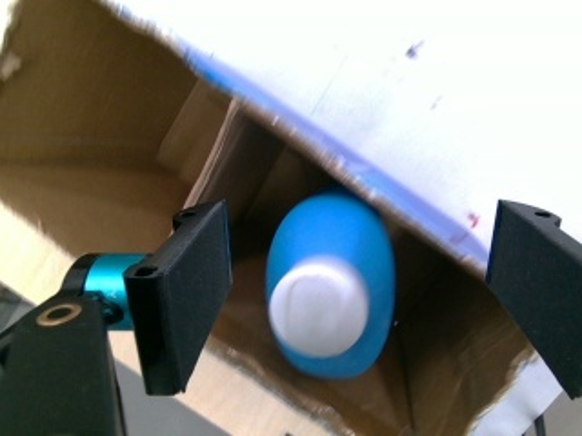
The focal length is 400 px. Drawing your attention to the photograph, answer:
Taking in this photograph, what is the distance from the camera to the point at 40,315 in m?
0.068

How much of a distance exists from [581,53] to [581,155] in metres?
0.072

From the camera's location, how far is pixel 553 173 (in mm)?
279

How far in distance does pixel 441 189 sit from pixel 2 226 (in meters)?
0.425

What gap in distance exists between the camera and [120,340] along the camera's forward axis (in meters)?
0.403

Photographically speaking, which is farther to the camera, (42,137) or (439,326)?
(439,326)

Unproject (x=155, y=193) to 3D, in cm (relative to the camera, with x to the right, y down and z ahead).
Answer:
(-9.4, -1.7, 28.5)

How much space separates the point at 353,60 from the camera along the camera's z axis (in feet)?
0.973

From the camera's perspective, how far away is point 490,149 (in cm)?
28.6

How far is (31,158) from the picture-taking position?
0.731 feet

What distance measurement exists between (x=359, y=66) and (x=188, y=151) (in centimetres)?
15.4

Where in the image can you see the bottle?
(331, 291)

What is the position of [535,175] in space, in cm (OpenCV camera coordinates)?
(18.5, -3.2, 28.2)

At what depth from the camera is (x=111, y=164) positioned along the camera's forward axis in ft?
0.931

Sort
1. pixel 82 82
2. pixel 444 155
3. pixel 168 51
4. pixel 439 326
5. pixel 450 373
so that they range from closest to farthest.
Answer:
pixel 450 373 < pixel 82 82 < pixel 439 326 < pixel 168 51 < pixel 444 155

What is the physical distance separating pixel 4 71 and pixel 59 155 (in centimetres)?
6.8

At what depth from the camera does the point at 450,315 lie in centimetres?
24.5

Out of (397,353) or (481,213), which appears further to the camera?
(481,213)
